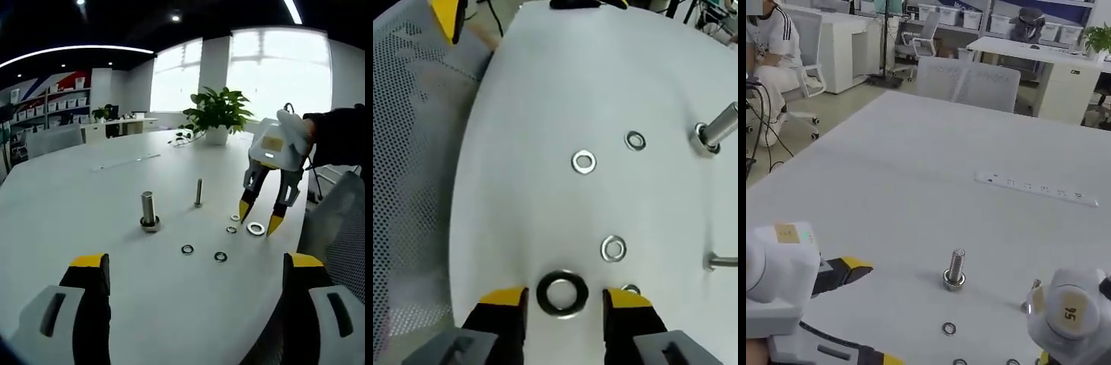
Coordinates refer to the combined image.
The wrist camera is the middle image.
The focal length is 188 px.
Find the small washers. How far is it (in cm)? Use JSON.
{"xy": [584, 162], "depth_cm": 14.0}
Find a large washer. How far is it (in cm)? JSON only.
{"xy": [562, 293], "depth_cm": 12.3}
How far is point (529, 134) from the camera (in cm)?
14.7
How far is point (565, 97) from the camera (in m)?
0.154
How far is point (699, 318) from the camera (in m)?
0.112
